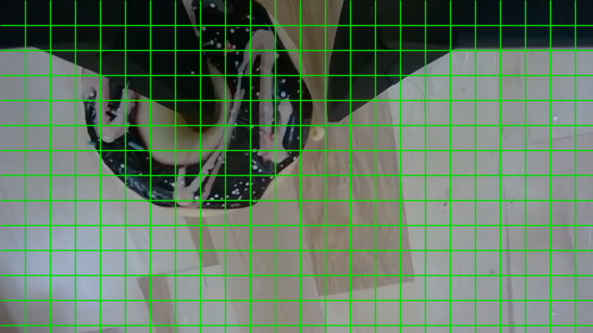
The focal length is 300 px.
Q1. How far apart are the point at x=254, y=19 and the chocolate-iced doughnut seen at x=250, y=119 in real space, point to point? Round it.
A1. around 0.03 metres

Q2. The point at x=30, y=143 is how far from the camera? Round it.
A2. around 0.14 metres

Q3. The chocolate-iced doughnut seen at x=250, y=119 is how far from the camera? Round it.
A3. around 0.10 metres

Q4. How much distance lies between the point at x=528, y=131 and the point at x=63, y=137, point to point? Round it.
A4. around 0.21 metres

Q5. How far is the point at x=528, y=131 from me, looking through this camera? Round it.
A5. around 0.13 metres

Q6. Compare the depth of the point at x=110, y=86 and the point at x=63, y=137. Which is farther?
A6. the point at x=63, y=137

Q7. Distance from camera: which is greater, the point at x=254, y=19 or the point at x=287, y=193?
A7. the point at x=287, y=193

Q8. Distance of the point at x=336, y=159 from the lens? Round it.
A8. around 0.13 metres

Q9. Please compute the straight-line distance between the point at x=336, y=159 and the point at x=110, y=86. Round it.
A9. around 0.09 metres

